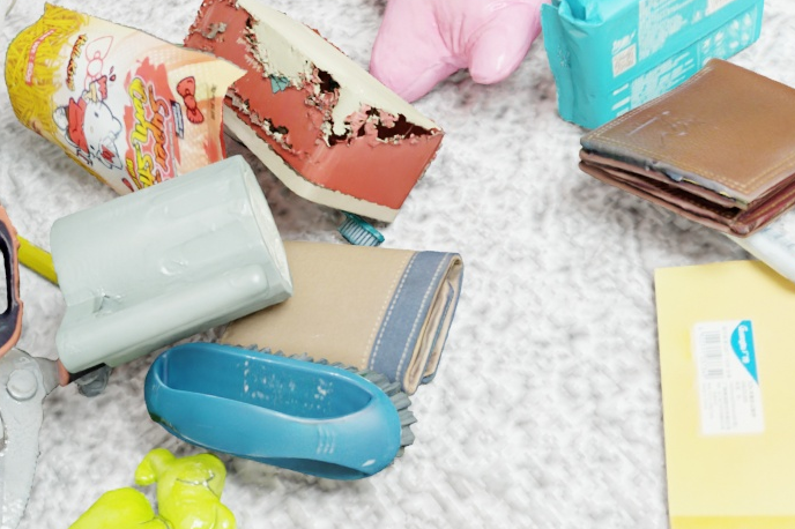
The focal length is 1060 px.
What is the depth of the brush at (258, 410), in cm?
51.7
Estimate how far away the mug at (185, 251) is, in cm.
53.6
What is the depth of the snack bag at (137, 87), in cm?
64.8
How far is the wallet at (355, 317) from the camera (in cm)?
56.9
